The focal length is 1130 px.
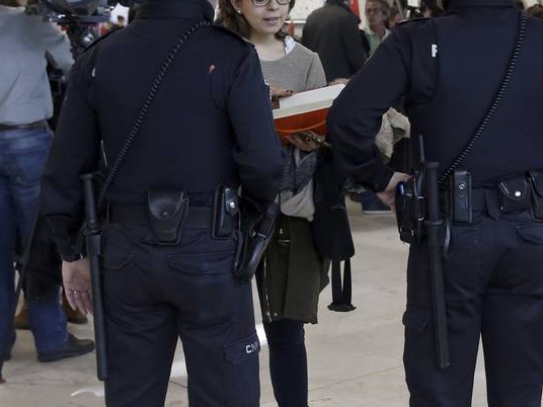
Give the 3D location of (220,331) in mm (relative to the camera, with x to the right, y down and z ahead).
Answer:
(-128, 327, 2936)

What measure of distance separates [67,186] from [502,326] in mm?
1180

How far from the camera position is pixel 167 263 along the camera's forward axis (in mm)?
2887

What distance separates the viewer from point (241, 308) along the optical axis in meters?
2.98

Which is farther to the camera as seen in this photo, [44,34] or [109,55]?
[44,34]

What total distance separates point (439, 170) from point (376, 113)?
0.22 metres

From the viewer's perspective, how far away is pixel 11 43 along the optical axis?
16.8 ft

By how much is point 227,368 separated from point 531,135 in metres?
0.98

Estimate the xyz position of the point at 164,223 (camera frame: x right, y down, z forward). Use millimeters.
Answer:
(-259, 49, 2850)

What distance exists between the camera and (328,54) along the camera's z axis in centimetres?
822

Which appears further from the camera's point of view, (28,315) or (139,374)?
(28,315)

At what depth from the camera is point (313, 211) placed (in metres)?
3.55

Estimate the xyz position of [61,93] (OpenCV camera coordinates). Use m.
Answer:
(-1.01, -0.53, 5.68)

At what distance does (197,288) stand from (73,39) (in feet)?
7.96

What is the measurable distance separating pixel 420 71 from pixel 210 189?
614 mm

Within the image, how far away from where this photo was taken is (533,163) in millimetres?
2893

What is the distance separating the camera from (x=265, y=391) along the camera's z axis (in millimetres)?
4946

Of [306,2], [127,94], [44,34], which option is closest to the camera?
[127,94]

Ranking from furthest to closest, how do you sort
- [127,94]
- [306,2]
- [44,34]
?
[306,2]
[44,34]
[127,94]

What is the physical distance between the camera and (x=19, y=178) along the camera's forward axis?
5.23 m

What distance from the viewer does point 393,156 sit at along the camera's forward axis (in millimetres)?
3205

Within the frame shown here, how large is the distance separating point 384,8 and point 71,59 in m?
4.99

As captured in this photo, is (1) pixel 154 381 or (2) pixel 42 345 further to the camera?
(2) pixel 42 345
